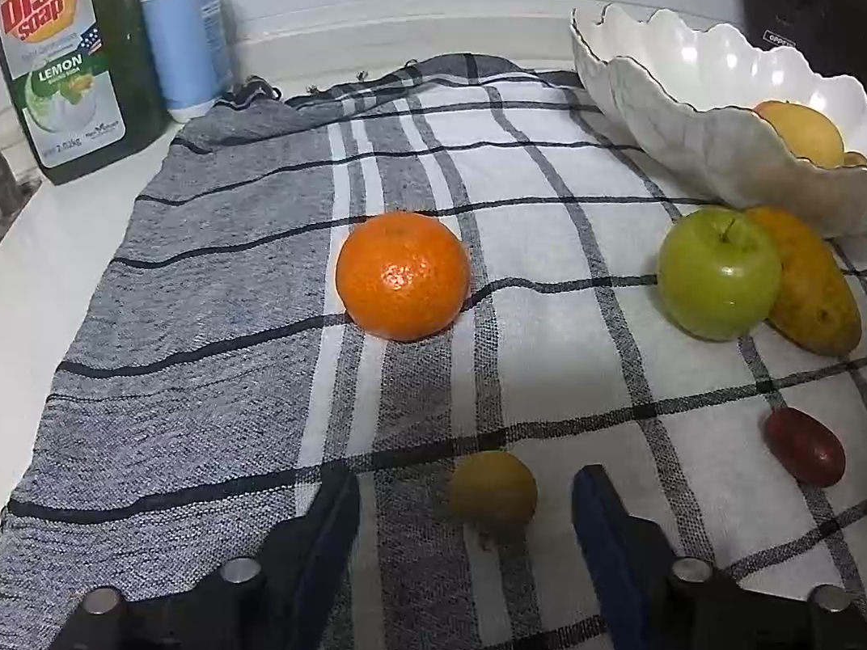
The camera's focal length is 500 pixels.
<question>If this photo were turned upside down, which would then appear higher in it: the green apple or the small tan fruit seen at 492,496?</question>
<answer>The small tan fruit</answer>
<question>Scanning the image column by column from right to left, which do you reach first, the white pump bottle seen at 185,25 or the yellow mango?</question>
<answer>The yellow mango</answer>
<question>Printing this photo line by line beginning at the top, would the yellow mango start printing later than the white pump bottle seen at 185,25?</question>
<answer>Yes</answer>
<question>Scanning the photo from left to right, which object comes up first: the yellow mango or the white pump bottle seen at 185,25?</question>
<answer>The white pump bottle</answer>
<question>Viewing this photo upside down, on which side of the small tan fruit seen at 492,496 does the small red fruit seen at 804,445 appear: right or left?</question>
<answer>Left</answer>
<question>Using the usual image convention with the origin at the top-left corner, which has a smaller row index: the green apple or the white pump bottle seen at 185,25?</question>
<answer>The white pump bottle</answer>
